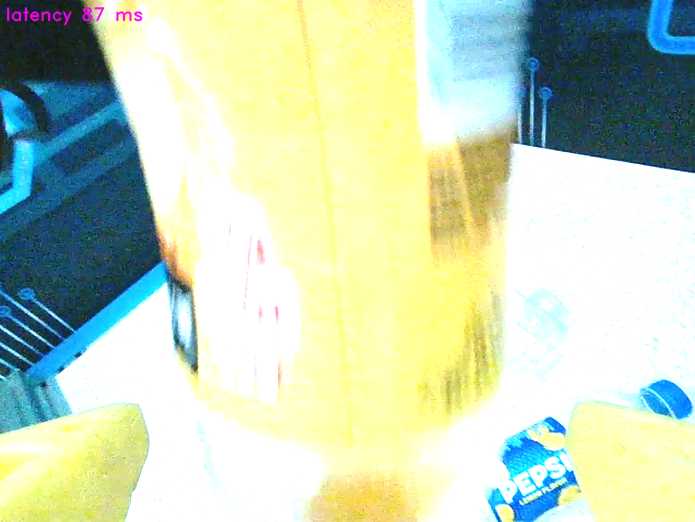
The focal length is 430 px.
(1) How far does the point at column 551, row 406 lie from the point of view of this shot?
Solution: roughly 379 millimetres
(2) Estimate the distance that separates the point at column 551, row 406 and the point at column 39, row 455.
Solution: roughly 400 millimetres
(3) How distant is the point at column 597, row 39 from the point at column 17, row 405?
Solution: roughly 884 millimetres
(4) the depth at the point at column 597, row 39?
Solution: roughly 490 millimetres
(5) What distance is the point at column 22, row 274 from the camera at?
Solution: roughly 607 millimetres
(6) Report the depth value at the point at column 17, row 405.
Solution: roughly 585 millimetres
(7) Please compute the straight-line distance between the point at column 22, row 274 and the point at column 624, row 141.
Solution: roughly 848 millimetres
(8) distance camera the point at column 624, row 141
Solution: roughly 543 millimetres
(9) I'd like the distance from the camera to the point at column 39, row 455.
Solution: roughly 67 millimetres
